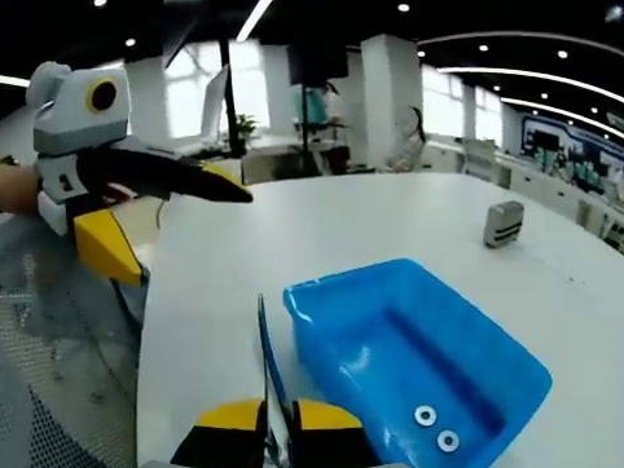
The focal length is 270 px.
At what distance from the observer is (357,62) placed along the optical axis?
13.106 ft

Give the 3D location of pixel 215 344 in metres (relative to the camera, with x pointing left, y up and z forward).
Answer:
(0.078, -0.090, 0.202)

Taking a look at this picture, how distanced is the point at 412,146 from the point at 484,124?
4.563 m

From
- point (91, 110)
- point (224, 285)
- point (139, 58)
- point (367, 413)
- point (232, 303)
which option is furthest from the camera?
point (139, 58)

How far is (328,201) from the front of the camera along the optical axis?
0.571 metres

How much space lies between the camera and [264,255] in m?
0.350

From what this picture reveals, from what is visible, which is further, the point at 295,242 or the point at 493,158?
the point at 493,158

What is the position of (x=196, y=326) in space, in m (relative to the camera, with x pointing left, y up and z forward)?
(0.103, -0.082, 0.220)

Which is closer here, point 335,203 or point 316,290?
point 316,290

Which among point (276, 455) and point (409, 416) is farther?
point (409, 416)

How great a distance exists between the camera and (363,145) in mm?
4441

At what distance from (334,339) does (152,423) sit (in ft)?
0.495

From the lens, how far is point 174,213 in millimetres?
521

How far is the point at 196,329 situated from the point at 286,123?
429.8 centimetres

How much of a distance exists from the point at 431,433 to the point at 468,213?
516mm

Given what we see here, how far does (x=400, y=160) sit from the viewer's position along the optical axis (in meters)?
2.042

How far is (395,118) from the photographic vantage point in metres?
3.502

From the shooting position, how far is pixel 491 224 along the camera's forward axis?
1.230 ft

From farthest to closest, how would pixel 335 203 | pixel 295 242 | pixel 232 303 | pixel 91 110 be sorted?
pixel 335 203, pixel 295 242, pixel 232 303, pixel 91 110

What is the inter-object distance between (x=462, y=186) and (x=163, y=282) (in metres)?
0.871

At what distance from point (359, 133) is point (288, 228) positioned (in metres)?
4.375

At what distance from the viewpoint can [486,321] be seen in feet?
0.507

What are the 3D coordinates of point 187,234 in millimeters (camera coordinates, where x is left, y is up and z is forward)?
(204, 2, 418)
